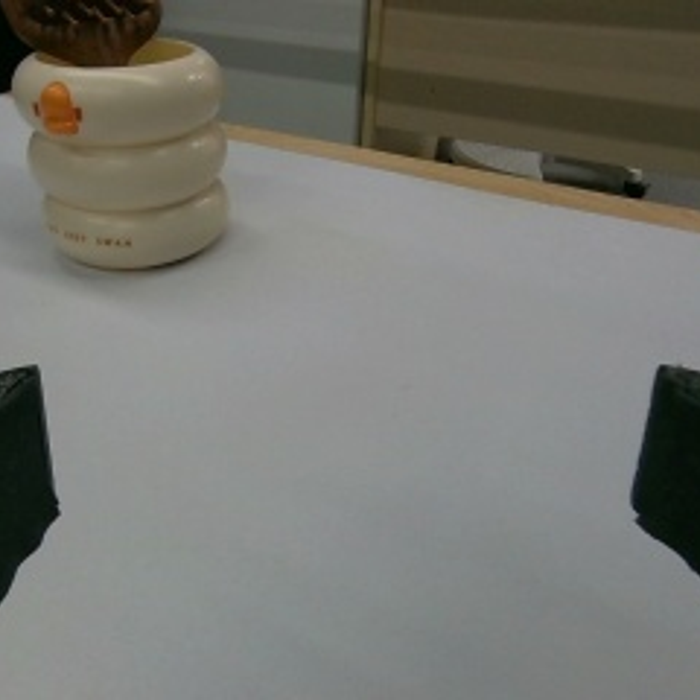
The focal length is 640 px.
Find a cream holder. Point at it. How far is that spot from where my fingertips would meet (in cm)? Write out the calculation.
Where the fingertips would meet: pixel (334, 386), depth ≈ 11.2 cm
Cream holder: pixel (129, 138), depth ≈ 29.3 cm
Forward = object depth − fingertip depth = 29.3 − 11.2 = 18.1 cm
Right of the fingertips ≈ -8.1 cm
Down from the fingertips ≈ -10.4 cm
Distance = √(forward² + right² + down²) = √(18.1² + (-8.1)² + (-10.4)²) = 22.4 cm
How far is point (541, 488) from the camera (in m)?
0.21
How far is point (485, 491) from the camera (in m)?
0.21
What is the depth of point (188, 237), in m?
0.33
